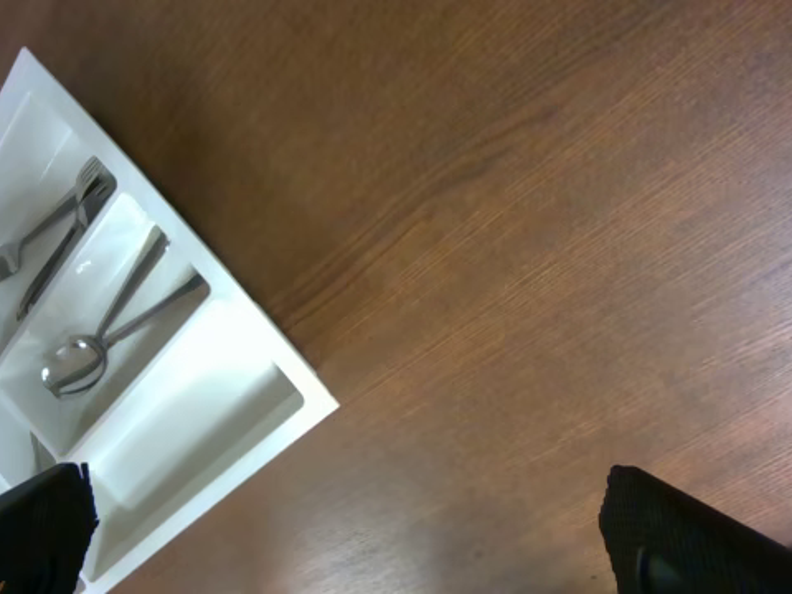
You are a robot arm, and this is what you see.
How far forward is the spoon seen at (73, 372), measured from the fingertips along where the gripper points?
12.8 inches.

Which way should the end effector shift to line up with the spoon seen at (73, 372), left or right?
Left.

